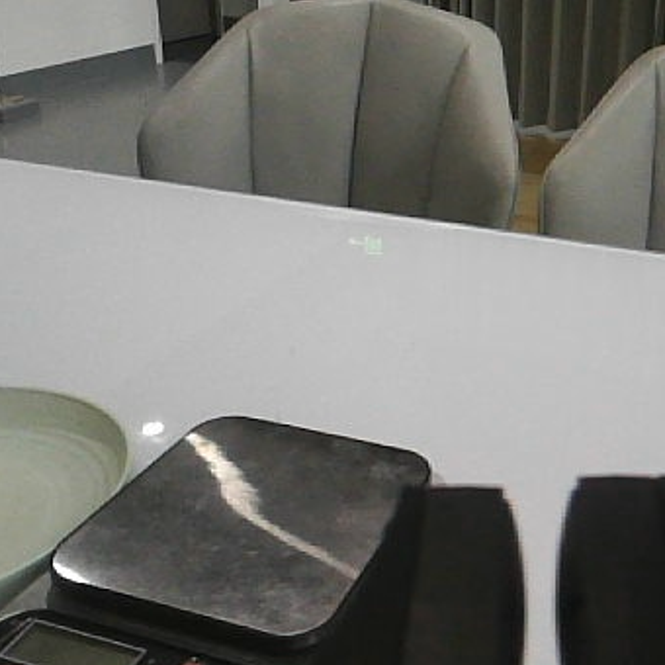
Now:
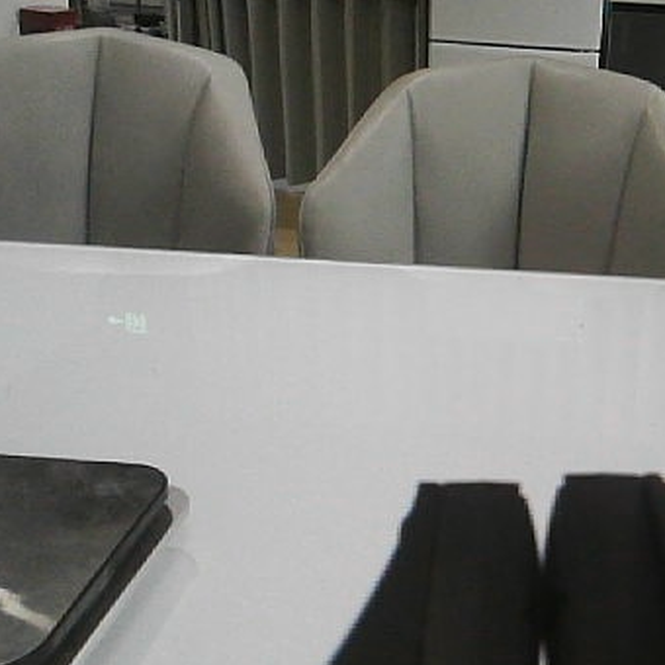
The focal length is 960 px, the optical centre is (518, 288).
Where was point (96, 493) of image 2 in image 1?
[372, 475]
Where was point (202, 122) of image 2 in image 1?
[458, 91]
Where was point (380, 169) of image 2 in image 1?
[621, 144]
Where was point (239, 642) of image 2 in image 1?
hidden
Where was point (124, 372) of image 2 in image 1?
[386, 344]
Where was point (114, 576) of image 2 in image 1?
hidden
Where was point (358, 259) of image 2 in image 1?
[593, 232]
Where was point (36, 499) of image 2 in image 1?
[322, 475]
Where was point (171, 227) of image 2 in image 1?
[422, 188]
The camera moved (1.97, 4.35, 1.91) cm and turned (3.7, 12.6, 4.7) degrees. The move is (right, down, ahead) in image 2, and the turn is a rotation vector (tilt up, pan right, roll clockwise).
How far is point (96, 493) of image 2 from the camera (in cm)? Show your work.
Same point in image 1: (372, 475)
Lens distortion: small
Corrected for the turn = (372, 475) rotated by (-3.7, -12.6, -4.7) degrees = (161, 575)
Shift in y = 575 - 493 = 82 px
Pixels from centre = 575 - 288 = 287 px
Depth = (focal length · move down - pixels from centre · move ahead) / shift = (960 · 4.35 - 287 · 1.91) / 82 = (4176 - 548.17) / 82 = 3627.83 / 82 = 44.2 cm
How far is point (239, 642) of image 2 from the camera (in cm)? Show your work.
Same point in image 1: hidden, so can't triangulate
Depth by eye ≈ 40.2 cm
